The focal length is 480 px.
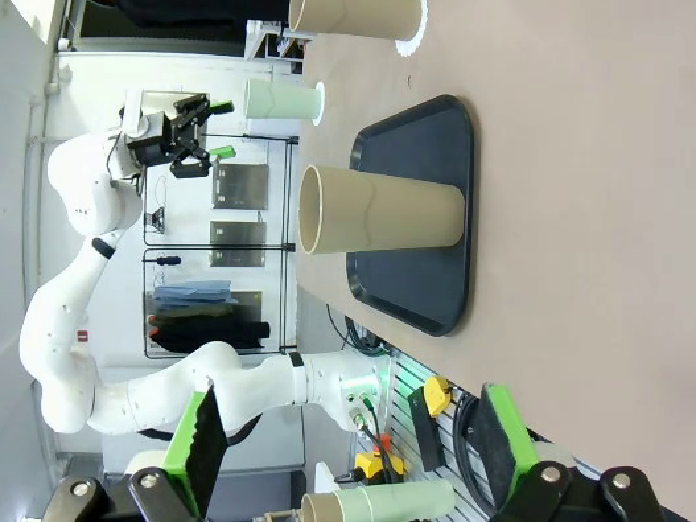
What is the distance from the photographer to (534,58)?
1.226 ft

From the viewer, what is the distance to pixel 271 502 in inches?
189.73

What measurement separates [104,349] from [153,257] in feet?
3.237

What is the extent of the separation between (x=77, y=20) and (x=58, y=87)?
77.5 centimetres

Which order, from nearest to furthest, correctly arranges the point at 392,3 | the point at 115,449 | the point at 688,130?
the point at 688,130 < the point at 392,3 < the point at 115,449

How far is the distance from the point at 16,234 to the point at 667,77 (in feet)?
14.210

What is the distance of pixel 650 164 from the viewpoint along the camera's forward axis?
27.0 centimetres

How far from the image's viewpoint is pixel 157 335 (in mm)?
3946

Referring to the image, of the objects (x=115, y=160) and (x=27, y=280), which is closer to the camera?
(x=115, y=160)

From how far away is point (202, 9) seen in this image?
2.182 metres

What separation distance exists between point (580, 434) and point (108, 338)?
4.408 metres

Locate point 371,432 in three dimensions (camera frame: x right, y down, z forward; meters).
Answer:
(0.050, 0.352, 0.945)

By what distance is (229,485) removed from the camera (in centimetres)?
467.2

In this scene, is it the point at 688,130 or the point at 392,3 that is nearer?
the point at 688,130

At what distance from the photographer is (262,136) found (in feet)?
14.184

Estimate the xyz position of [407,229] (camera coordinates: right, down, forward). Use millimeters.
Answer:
(57, -30, 459)

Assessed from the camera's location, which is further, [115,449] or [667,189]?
[115,449]

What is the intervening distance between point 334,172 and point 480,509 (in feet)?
1.882

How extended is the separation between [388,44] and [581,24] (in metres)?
0.382

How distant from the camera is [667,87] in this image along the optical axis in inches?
9.82

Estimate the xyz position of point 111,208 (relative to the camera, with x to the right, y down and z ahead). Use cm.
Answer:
(-38.3, -8.6, 71.5)

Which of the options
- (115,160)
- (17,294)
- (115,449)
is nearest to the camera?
(115,160)

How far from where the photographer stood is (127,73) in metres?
3.989
